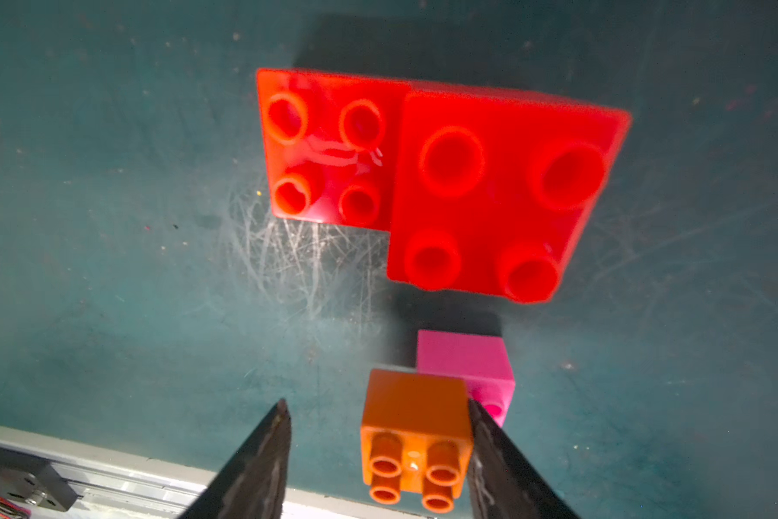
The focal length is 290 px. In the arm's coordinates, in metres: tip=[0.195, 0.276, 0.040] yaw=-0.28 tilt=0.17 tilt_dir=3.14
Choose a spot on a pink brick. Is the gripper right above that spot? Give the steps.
Pink brick: at (471, 357)
Going straight down, the gripper lands at: (370, 420)
Gap right in the picture: about 0.031 m
Gap up in the picture: about 0.014 m
Picture right, in the arm's axes = (cos(yaw), sin(yaw)) = (cos(-0.28), sin(-0.28)) = (0.961, -0.276)
Picture up, in the arm's axes = (-sin(yaw), cos(yaw)) = (0.276, 0.961)
Move = gap right * picture right + gap up * picture up = 0.031 * (0.961, -0.276) + 0.014 * (0.276, 0.961) = (0.034, 0.005) m
Target = tip + move = (0.195, 0.276) + (0.034, 0.005) = (0.229, 0.281) m
Length of the move = sqrt(0.034^2 + 0.005^2) = 0.034 m
Lined up (within 0.02 m)? 0.034 >= 0.02, so no
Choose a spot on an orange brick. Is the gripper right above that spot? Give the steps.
Orange brick: at (416, 429)
Going straight down, the gripper lands at: (370, 420)
Gap right in the picture: about 0.014 m
Gap up in the picture: about 0.012 m (measured parallel to the ground, though from here the point appears below the landing spot)
Picture right, in the arm's axes = (cos(yaw), sin(yaw)) = (cos(-0.28), sin(-0.28)) = (0.961, -0.276)
Picture up, in the arm's axes = (-sin(yaw), cos(yaw)) = (0.276, 0.961)
Move = gap right * picture right + gap up * picture up = 0.014 * (0.961, -0.276) + 0.012 * (0.276, 0.961) = (0.017, 0.008) m
Target = tip + move = (0.195, 0.276) + (0.017, 0.008) = (0.212, 0.284) m
Length of the move = sqrt(0.017^2 + 0.008^2) = 0.019 m
Lined up (within 0.02 m)? 0.019 < 0.02, so yes
